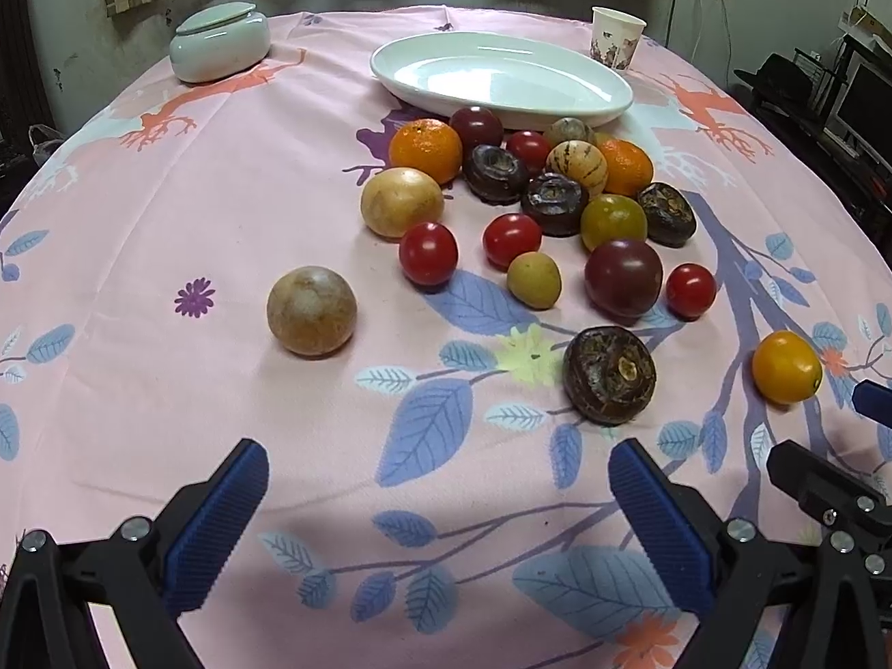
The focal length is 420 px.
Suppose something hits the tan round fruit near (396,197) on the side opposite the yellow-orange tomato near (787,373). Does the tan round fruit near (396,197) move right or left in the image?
Right.
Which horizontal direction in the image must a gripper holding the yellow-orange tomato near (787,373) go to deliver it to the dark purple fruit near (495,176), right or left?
Left.
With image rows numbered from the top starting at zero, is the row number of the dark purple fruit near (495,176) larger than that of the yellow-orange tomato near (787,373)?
No.
